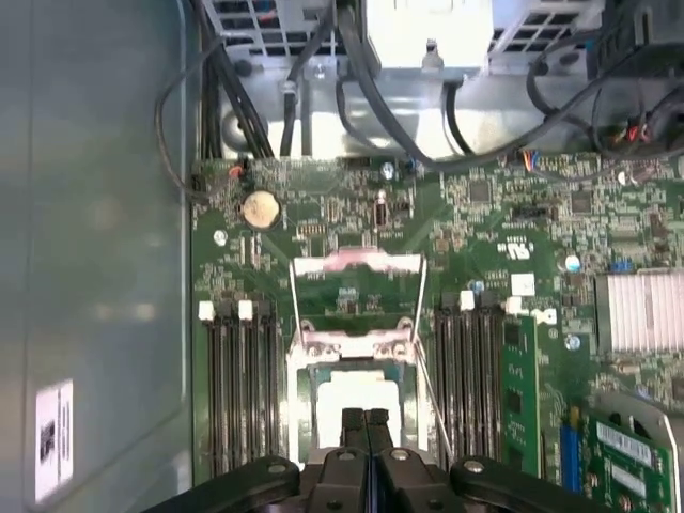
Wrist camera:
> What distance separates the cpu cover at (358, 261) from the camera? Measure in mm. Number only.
234
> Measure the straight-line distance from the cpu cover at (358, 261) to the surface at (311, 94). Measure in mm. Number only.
107
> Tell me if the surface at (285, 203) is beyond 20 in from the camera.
No
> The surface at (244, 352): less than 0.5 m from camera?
Yes
